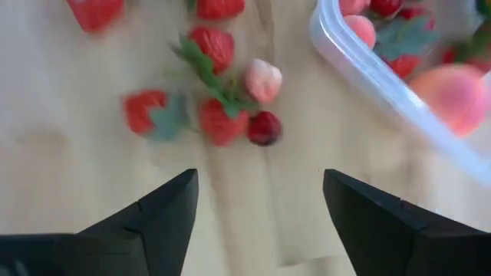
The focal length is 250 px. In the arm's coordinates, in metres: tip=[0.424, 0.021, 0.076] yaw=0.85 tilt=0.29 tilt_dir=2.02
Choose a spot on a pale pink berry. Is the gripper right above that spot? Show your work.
Pale pink berry: pixel (263, 80)
Going straight down, the gripper lands at: (246, 152)
Gap right in the picture ≈ 0.008 m
Gap up in the picture ≈ 0.051 m
Picture right, in the arm's axes = (cos(yaw), sin(yaw)) = (cos(0.85), sin(0.85)) = (0.660, 0.751)
Picture up, in the arm's axes = (-sin(yaw), cos(yaw)) = (-0.751, 0.660)
Move = gap right × picture right + gap up × picture up = 0.008 × (0.660, 0.751) + 0.051 × (-0.751, 0.660) = (-0.033, 0.040) m
Goal = tip + move = (0.424, 0.021) + (-0.033, 0.040) = (0.391, 0.061) m
Length of the move = √((-0.033)² + 0.040²) = 0.052 m
Lined up (within 0.02 m)? 0.052 ≥ 0.02, so no
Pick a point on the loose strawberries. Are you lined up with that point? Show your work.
Loose strawberries: pixel (217, 122)
Going straight down, the gripper lands at: (246, 152)
Gap right in the picture ≈ -0.021 m
Gap up in the picture ≈ 0.024 m
Picture right, in the arm's axes = (cos(yaw), sin(yaw)) = (cos(0.85), sin(0.85)) = (0.660, 0.751)
Picture up, in the arm's axes = (-sin(yaw), cos(yaw)) = (-0.751, 0.660)
Move = gap right × picture right + gap up × picture up = -0.021 × (0.660, 0.751) + 0.024 × (-0.751, 0.660) = (-0.032, 0.000) m
Goal = tip + move = (0.424, 0.021) + (-0.032, 0.000) = (0.392, 0.021) m
Length of the move = √((-0.032)² + 0.000²) = 0.032 m
Lined up (within 0.02 m)? 0.032 ≥ 0.02, so no
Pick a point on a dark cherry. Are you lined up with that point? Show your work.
Dark cherry: pixel (264, 128)
Going straight down, the gripper lands at: (246, 152)
Gap right in the picture ≈ 0.010 m
Gap up in the picture ≈ 0.020 m
Picture right, in the arm's axes = (cos(yaw), sin(yaw)) = (cos(0.85), sin(0.85)) = (0.660, 0.751)
Picture up, in the arm's axes = (-sin(yaw), cos(yaw)) = (-0.751, 0.660)
Move = gap right × picture right + gap up × picture up = 0.010 × (0.660, 0.751) + 0.020 × (-0.751, 0.660) = (-0.008, 0.021) m
Goal = tip + move = (0.424, 0.021) + (-0.008, 0.021) = (0.416, 0.042) m
Length of the move = √((-0.008)² + 0.021²) = 0.022 m
Lined up (within 0.02 m)? 0.022 ≥ 0.02, so no
